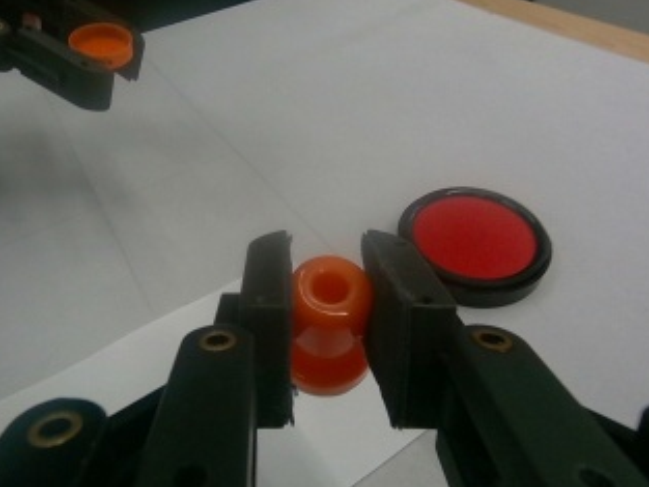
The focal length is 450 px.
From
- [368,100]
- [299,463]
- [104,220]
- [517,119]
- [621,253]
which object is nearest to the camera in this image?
[299,463]

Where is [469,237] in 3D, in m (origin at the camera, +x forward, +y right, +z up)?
(0.219, 0.068, 0.003)

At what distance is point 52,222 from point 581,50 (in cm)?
40.7

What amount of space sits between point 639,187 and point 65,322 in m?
0.306

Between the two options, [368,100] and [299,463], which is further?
[368,100]

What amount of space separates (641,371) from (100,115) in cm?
36.3

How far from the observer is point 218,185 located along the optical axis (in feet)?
0.888

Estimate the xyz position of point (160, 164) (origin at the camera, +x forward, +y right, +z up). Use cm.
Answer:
(28.7, -10.7, 5.2)

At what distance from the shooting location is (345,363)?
0.307 ft

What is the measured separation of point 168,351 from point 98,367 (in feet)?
0.101

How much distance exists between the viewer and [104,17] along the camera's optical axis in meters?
0.201

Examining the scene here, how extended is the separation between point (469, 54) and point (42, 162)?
0.335 metres

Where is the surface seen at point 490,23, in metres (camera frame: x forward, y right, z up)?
(0.417, 0.148, 0.198)

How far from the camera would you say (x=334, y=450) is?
16.3 centimetres

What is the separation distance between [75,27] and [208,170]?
10.6cm

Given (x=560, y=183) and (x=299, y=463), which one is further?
(x=560, y=183)

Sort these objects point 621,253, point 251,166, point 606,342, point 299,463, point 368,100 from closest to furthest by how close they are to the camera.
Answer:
1. point 299,463
2. point 606,342
3. point 621,253
4. point 251,166
5. point 368,100

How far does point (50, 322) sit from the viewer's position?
20.3 cm

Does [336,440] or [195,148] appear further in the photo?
[195,148]

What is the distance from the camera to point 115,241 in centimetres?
23.9

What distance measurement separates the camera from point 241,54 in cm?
39.5

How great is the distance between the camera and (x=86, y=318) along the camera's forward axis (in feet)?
0.670

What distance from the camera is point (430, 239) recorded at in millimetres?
218
